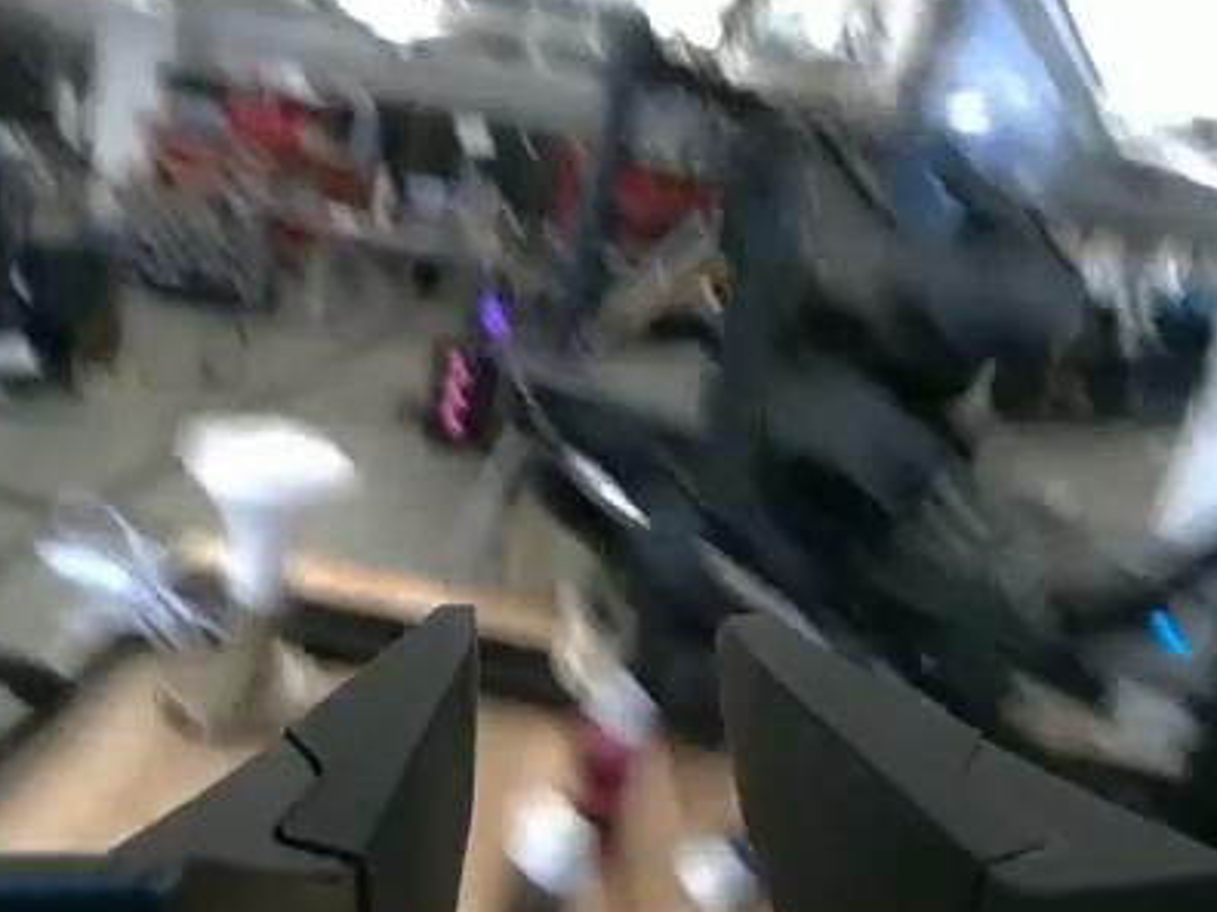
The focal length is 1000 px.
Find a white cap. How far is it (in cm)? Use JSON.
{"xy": [553, 848], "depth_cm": 39.5}
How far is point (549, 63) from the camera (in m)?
5.91
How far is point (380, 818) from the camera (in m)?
0.06
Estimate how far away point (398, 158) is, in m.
5.86
